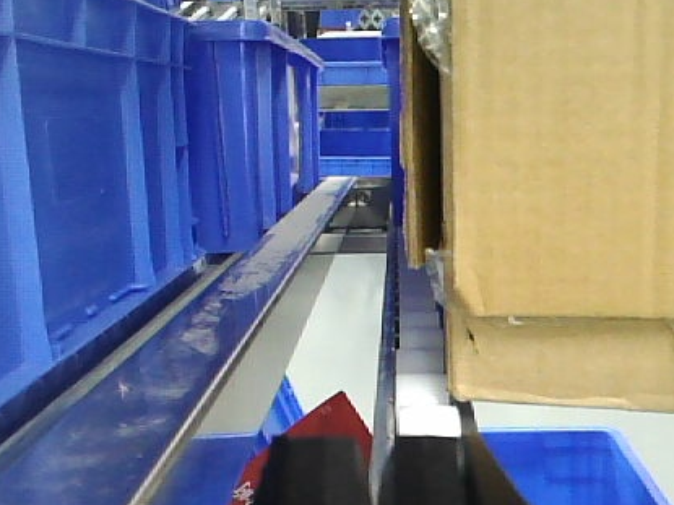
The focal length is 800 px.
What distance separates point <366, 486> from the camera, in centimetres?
10 cm
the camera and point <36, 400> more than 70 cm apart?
Nope
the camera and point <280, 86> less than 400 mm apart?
Nope
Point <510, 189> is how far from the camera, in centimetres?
27 cm
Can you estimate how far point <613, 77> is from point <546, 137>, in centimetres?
3 cm
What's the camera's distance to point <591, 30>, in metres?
0.26 m
